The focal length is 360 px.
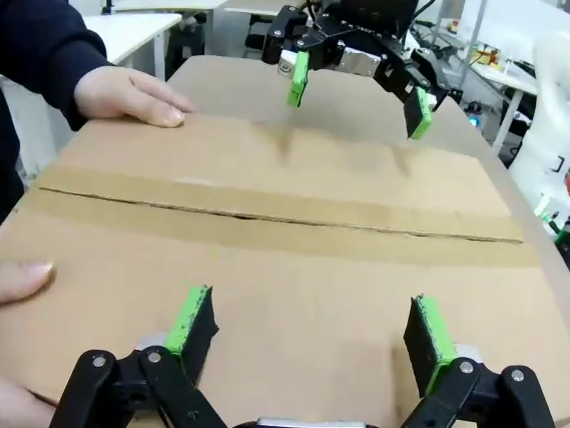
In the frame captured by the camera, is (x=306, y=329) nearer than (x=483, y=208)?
Yes

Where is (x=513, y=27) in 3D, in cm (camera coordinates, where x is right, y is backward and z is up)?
(111.3, -135.1, 90.4)

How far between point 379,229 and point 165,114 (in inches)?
7.42

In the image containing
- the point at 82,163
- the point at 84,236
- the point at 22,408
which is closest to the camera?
the point at 22,408

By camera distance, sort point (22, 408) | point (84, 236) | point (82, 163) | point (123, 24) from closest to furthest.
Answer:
point (22, 408)
point (84, 236)
point (82, 163)
point (123, 24)

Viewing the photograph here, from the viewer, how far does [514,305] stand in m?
0.16

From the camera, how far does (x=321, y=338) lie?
14.6 cm

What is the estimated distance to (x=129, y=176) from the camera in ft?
0.73

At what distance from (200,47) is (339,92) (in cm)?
234.5

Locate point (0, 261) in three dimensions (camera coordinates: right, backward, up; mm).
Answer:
(-157, -156, -26)

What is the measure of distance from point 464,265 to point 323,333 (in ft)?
0.30

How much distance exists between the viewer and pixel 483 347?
0.14 metres

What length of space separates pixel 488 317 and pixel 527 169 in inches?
22.68

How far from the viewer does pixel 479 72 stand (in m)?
1.38

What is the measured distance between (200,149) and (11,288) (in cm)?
15.9

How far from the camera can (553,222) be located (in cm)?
56.7

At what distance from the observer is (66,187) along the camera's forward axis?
205 mm

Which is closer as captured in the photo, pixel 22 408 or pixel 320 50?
pixel 22 408

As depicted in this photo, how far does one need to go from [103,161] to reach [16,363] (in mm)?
151

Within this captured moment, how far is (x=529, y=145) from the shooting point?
565 mm

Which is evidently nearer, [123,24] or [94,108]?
[94,108]

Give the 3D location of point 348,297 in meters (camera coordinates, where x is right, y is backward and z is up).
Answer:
(0.029, -0.160, -0.038)

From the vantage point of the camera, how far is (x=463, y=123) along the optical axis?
2.037ft
